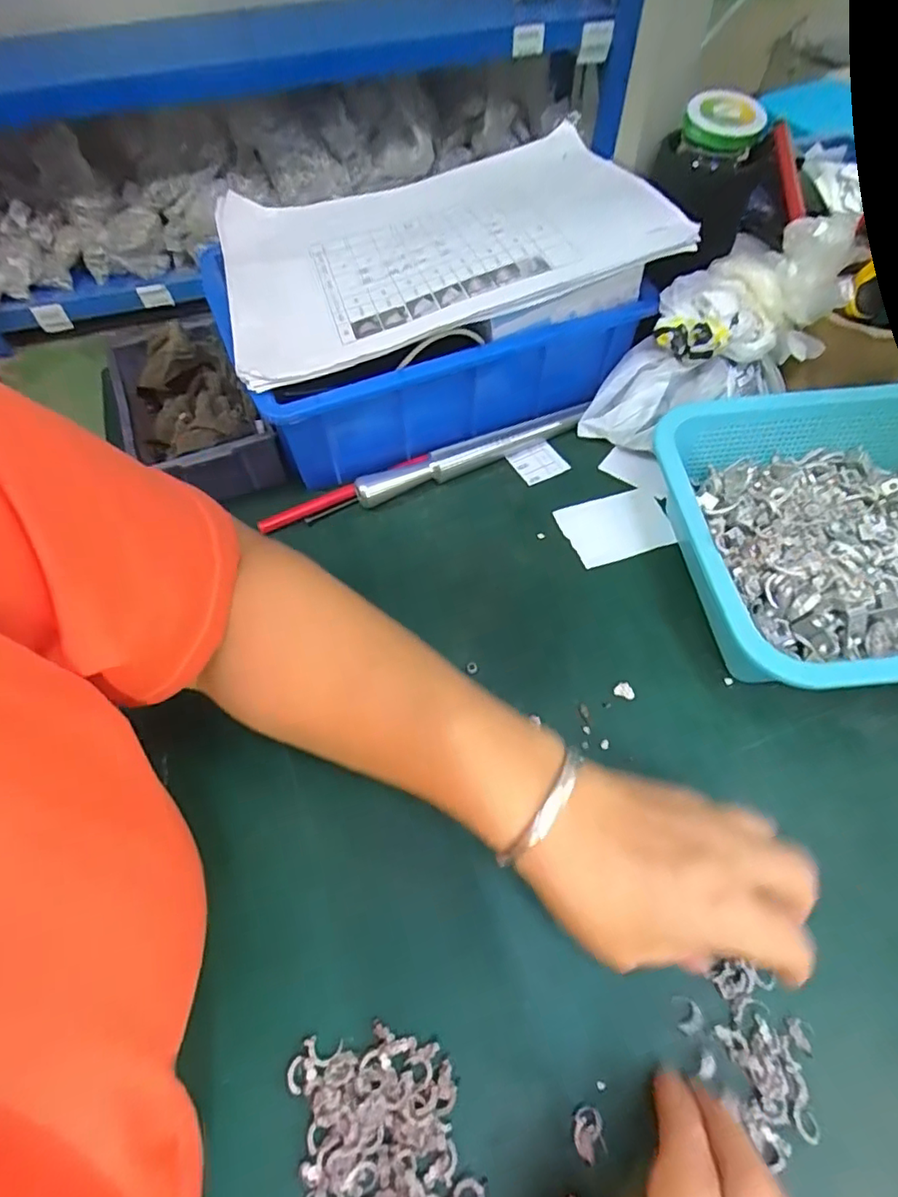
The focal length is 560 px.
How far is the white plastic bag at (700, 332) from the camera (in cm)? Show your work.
Edge pixels: (577, 427), (855, 257)
True size ≈ 23.2 cm
Size in pixels = √((855 − 577)² + (427 − 257)²) = 326 px
Depth = focal length × true size / size in pixels = 560 × 23.2 / 326 = 39.9 cm
